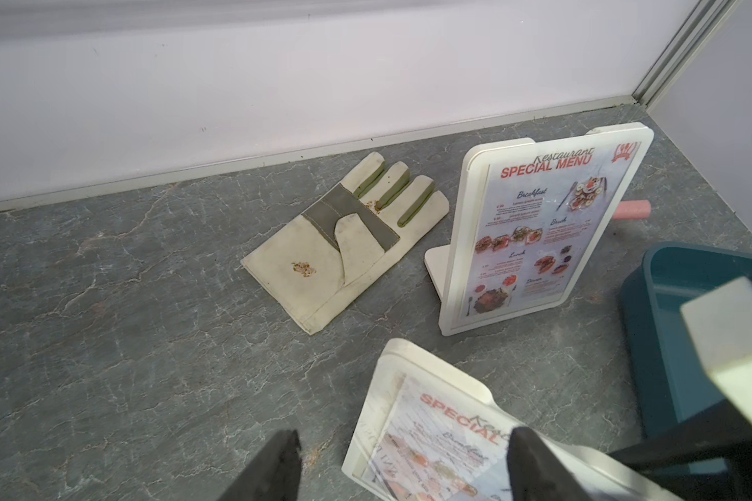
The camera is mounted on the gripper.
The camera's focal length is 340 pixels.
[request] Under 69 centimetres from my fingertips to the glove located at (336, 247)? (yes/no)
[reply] yes
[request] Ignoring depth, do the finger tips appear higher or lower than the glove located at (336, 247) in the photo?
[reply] lower
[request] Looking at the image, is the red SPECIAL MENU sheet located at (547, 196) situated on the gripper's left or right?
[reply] right
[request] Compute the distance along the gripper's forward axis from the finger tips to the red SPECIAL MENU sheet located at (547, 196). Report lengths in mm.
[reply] 224 millimetres
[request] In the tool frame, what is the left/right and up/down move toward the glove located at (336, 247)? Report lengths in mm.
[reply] left: 76 millimetres / down: 103 millimetres
